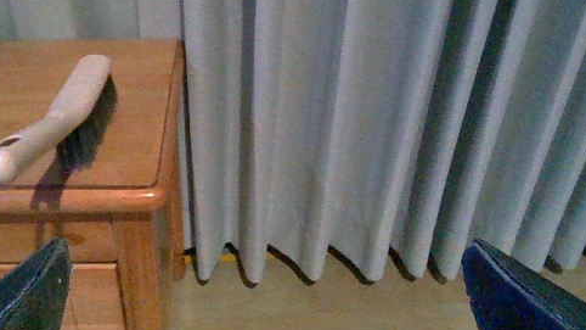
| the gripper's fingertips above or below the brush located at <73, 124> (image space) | below |
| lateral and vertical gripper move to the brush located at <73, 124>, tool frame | left: 138 millimeters; down: 121 millimeters |
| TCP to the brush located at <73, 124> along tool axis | 294 millimeters |
